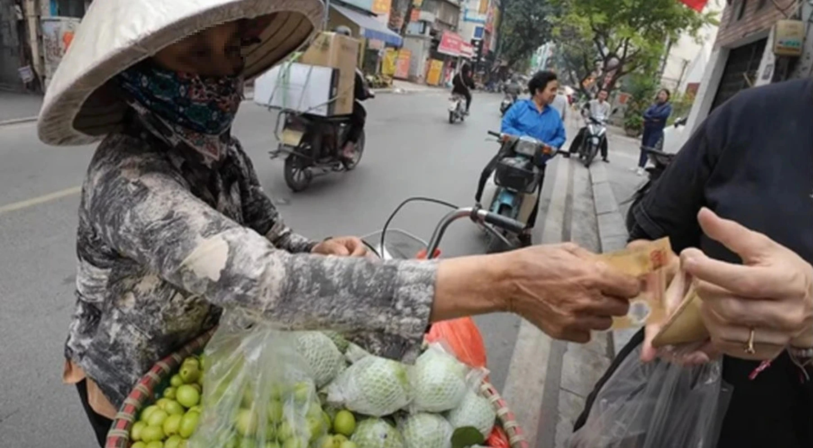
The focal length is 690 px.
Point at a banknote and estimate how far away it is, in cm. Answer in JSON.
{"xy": [648, 277], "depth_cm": 68.9}
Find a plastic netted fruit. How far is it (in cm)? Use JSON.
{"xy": [371, 387], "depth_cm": 89.4}
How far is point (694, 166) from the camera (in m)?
1.041
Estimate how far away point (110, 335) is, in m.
0.858
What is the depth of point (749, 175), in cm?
96.3
